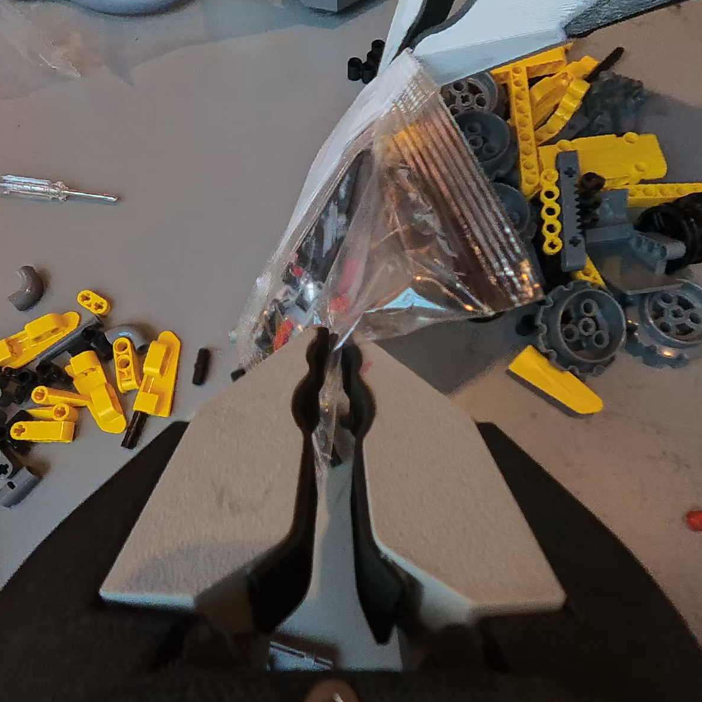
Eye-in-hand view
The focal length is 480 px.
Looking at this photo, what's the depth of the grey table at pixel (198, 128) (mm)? Close to 258mm.
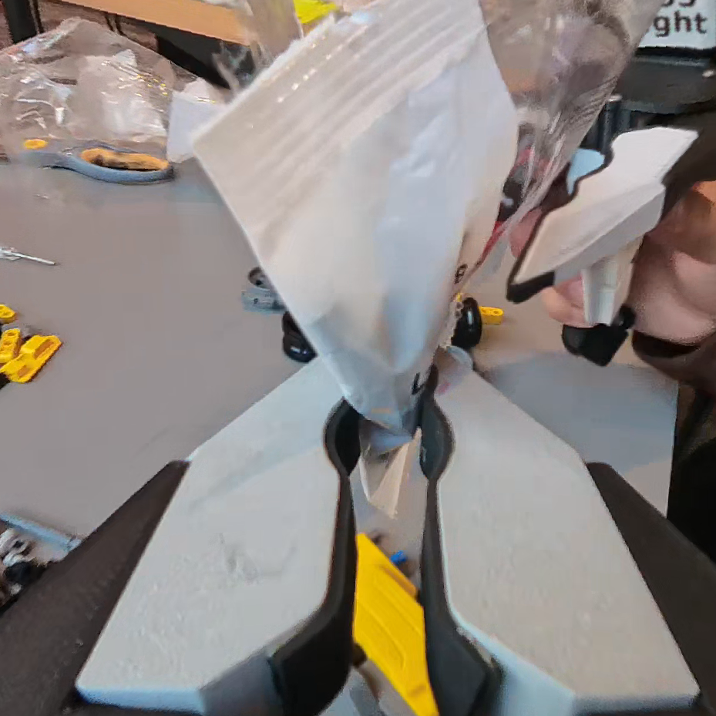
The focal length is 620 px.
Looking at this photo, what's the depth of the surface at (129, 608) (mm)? Close to 72mm.
